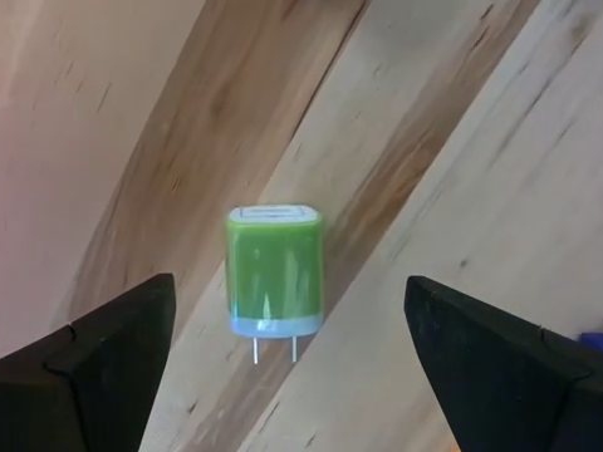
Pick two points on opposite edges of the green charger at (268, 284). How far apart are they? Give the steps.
True size ≈ 2.8 cm
Edges: (227, 285), (322, 283)
Apparent size = √((322 - 227)² + (285 - 283)²) = 95 px
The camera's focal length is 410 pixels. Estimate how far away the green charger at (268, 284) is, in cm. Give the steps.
Distance = focal length · true size / apparent size = 410 · 2.8 / 95 = 12.1 cm
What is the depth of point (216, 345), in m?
0.15
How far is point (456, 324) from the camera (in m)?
0.08
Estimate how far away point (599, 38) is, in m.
0.12
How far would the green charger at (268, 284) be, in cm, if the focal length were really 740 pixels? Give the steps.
Distance = focal length · true size / apparent size = 740 · 2.8 / 95 = 21.8 cm
